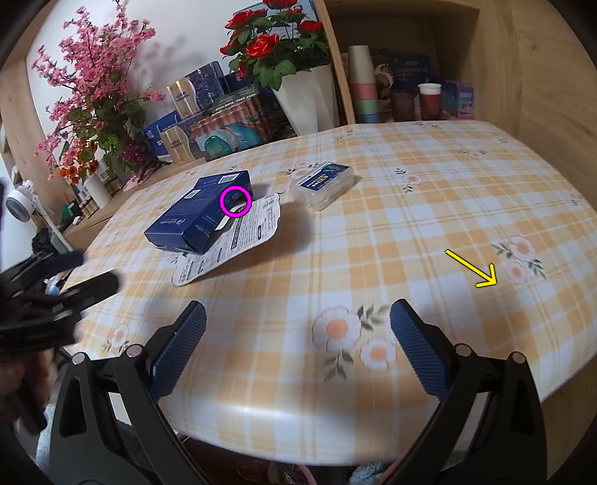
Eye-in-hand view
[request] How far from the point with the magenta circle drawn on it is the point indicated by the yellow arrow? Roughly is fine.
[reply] 313 mm
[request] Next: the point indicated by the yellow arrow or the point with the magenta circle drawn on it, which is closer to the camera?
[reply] the point indicated by the yellow arrow
